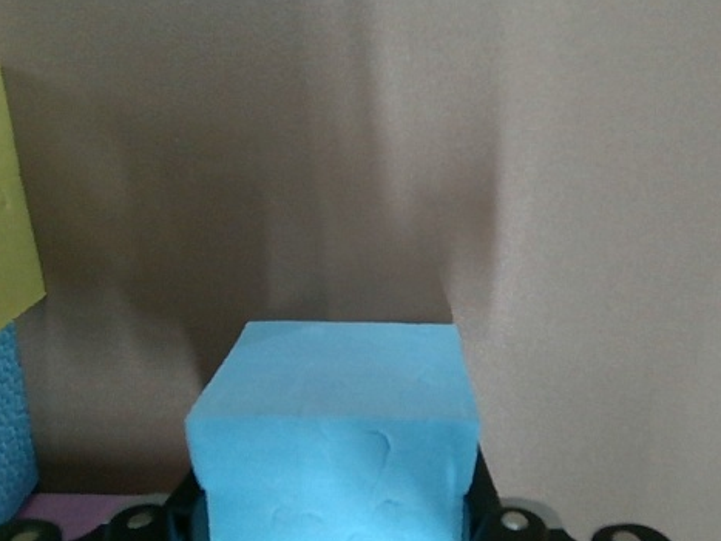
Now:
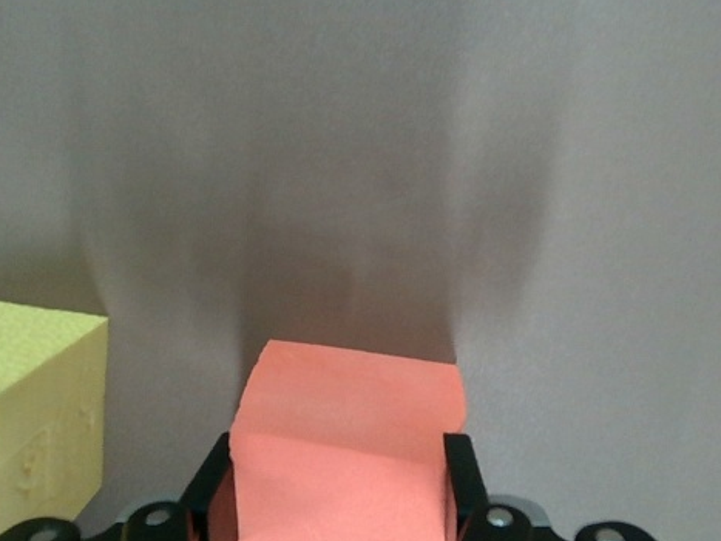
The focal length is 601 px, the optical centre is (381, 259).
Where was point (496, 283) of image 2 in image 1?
out of view
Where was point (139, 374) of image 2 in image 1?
[57, 136]
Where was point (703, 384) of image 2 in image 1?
out of view
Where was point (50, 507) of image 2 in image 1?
out of view
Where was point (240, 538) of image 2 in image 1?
moved
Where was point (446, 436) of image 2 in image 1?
moved
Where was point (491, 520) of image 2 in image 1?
on the gripper
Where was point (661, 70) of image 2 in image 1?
out of view
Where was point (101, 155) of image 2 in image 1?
out of view
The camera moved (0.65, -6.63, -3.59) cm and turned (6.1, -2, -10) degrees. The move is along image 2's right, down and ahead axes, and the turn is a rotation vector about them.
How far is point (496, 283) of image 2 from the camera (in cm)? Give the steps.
In image 1: out of view, so can't triangulate
Depth ≈ 18.7 cm
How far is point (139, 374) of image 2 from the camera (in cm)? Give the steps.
In image 1: (57, 136)
Lens distortion: small
With the camera's turn undone = (57, 136) rotated by (-6.1, 2, 10) degrees = (109, 152)
Parallax in y = 152 - 374 = -222 px
Pixels from centre = 152 - 259 = -107 px
Depth = (focal length × move down - pixels from centre × move ahead) / parallax = (601 × (-6.63) - (-107) × (-3.59)) / (-222) = (-3984.63 - 384.13) / (-222) = -4368.76 / (-222) = 19.7 cm
